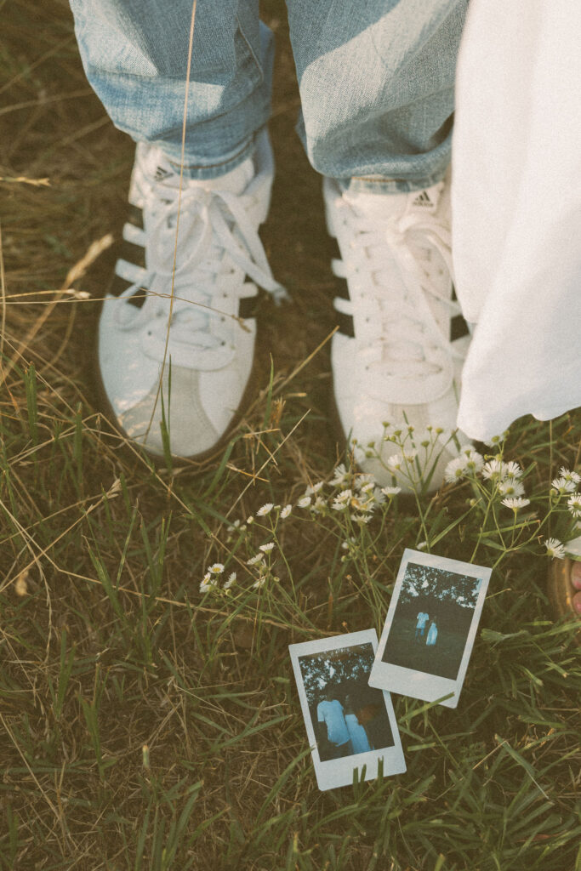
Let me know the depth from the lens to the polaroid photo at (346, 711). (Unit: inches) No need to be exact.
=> 20 inches
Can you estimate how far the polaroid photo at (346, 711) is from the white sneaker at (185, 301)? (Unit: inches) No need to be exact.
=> 11 inches
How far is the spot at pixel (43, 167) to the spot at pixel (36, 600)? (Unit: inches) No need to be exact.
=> 13 inches
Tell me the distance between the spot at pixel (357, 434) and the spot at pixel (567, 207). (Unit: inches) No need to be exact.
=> 9 inches
